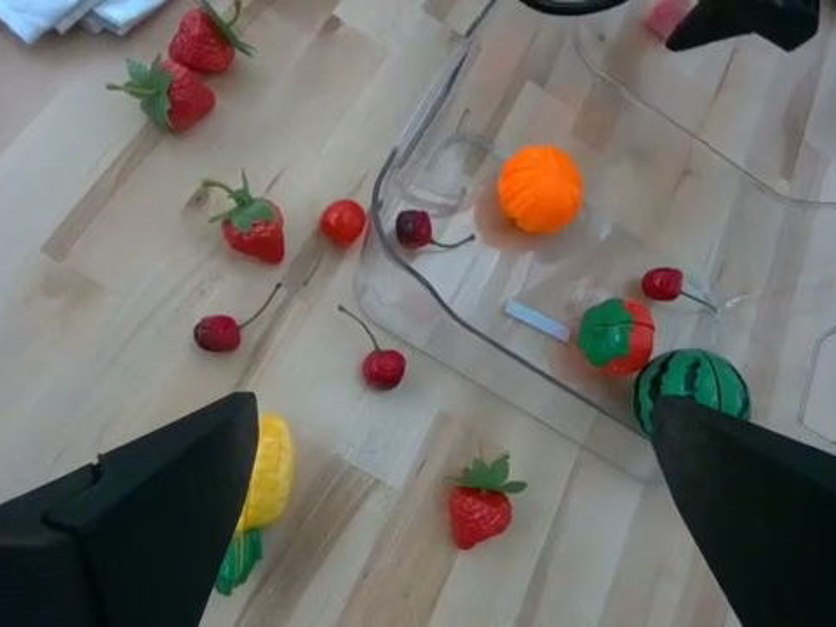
which way does the striped melon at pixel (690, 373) need to move to get to the yellow corn cob? left or right?
(A) right
(B) left
(B) left
gripper needs to back off from the yellow corn cob — up or down in the frame?
(A) up
(B) down
(A) up
Looking from the yellow corn cob in the image, is the striped melon up or down?
(A) down
(B) up
(B) up
